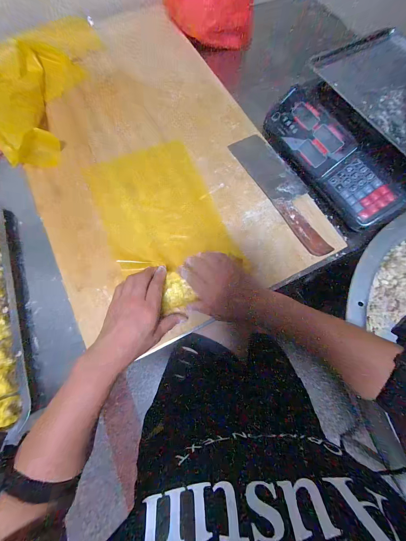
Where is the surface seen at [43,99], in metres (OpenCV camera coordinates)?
(-0.364, -0.390, 0.507)

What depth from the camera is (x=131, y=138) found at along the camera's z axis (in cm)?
49.4

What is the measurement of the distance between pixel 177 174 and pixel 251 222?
0.186 m

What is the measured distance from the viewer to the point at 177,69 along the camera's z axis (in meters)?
0.572

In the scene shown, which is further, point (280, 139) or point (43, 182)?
point (280, 139)

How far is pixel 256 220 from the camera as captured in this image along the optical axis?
42.2 centimetres

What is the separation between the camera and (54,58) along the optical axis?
0.553 metres

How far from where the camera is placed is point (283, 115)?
47.5 cm

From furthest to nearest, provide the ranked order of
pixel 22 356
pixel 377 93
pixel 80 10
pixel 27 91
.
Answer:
1. pixel 80 10
2. pixel 27 91
3. pixel 377 93
4. pixel 22 356

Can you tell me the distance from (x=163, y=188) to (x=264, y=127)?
0.897 ft

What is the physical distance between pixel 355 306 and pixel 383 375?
142mm

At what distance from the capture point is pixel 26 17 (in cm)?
59.0

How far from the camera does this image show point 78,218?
1.373ft

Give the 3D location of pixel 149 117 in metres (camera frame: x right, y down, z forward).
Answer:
(-0.126, -0.359, 0.521)

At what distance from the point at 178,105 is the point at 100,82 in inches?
8.58

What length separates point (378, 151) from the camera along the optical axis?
397 millimetres

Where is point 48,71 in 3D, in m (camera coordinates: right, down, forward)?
(-0.372, -0.480, 0.535)

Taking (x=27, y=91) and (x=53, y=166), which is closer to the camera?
(x=53, y=166)

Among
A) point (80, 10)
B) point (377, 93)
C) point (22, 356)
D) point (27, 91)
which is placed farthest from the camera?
point (80, 10)

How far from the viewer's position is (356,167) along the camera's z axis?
421 millimetres

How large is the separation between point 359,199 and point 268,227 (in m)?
0.182

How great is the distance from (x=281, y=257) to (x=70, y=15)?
35.56 inches

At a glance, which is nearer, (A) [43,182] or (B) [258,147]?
(A) [43,182]
